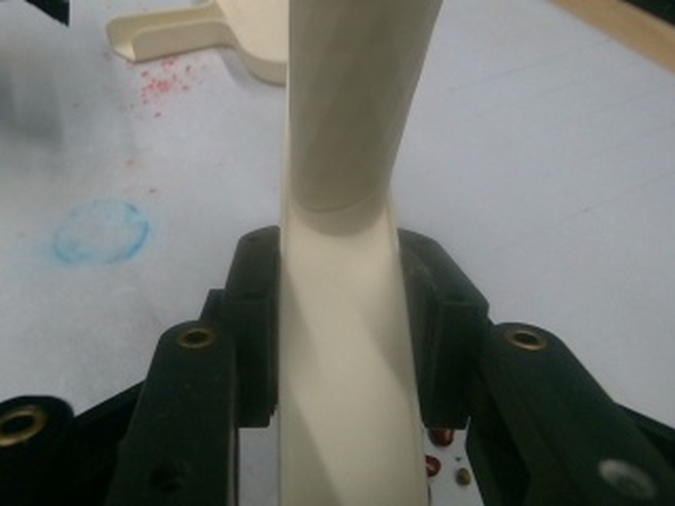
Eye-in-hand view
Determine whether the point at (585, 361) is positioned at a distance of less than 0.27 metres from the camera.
yes

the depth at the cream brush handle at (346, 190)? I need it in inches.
3.9 inches

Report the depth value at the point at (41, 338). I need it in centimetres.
19.0 centimetres

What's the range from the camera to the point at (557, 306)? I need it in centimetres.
21.7 centimetres

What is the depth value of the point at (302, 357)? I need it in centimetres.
8.4 centimetres

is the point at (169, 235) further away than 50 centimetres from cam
no

